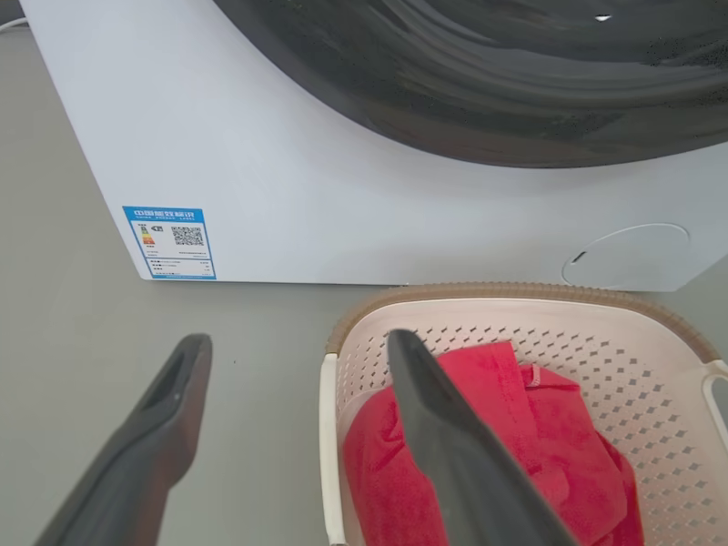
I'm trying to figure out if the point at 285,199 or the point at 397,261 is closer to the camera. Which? the point at 285,199
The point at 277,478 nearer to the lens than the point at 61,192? yes
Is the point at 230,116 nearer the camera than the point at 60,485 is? yes
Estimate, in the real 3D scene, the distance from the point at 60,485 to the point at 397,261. about 14.7 inches
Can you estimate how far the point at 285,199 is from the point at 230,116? about 3.5 inches
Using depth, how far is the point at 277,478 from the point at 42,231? about 15.7 inches
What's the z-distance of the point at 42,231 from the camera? about 19.0 inches
